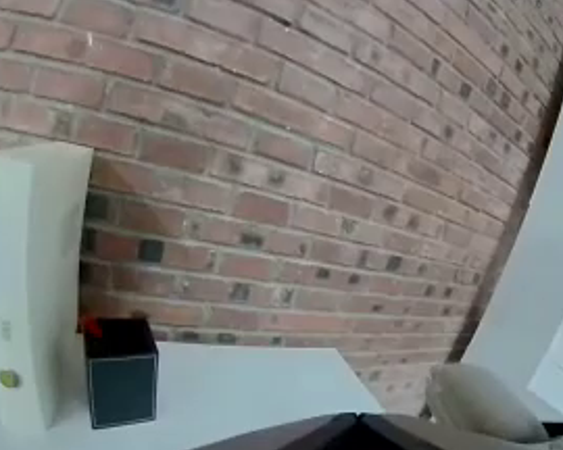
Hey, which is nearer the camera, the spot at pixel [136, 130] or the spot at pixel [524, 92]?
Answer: That's the spot at pixel [136, 130].
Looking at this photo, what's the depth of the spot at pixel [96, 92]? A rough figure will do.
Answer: I'd say 18 inches.
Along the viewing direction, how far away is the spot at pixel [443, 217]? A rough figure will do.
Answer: Close to 29 inches.
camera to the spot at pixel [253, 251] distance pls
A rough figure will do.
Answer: The camera is 24 inches from the spot at pixel [253, 251].
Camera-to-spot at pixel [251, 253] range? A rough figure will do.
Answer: Close to 24 inches.
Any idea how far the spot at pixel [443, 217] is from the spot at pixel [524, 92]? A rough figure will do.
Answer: My estimate is 19 inches.
